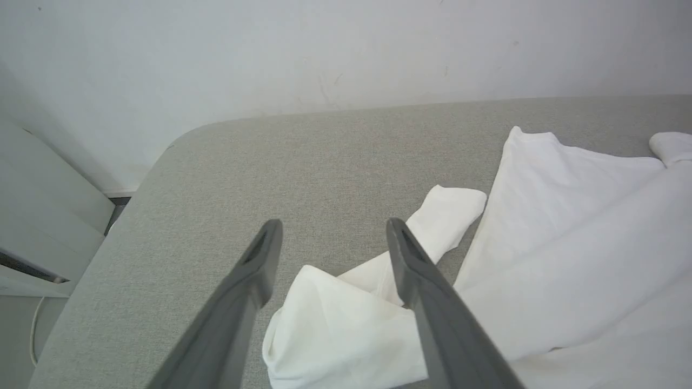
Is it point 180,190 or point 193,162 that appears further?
point 193,162

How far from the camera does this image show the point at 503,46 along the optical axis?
0.510 meters

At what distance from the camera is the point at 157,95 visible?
615 mm

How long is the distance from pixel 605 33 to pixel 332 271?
2.218ft

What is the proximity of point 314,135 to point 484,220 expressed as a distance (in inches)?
10.53

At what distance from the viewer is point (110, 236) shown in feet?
1.145

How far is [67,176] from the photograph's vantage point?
0.743m

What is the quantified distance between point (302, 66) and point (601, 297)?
578 mm

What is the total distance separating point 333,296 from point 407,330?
63mm

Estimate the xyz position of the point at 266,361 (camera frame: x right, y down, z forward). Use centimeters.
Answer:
(-6.3, 13.9, 21.1)

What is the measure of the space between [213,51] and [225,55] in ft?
0.081

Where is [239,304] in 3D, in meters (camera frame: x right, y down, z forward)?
(-0.027, 0.029, 0.067)

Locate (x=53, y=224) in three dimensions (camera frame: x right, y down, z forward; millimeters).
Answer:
(-764, 92, 661)

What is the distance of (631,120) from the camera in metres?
0.376

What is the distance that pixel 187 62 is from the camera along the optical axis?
553 millimetres

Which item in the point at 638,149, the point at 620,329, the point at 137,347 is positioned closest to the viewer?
the point at 620,329

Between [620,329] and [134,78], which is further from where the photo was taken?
[134,78]

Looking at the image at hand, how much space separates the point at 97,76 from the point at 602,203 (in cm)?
93.2

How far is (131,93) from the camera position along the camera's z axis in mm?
610

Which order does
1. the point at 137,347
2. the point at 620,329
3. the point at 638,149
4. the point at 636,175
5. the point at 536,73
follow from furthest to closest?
1. the point at 536,73
2. the point at 638,149
3. the point at 636,175
4. the point at 137,347
5. the point at 620,329

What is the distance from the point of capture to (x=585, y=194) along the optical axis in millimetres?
281

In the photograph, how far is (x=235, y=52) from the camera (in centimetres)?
53.5

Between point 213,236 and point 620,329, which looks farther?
point 213,236
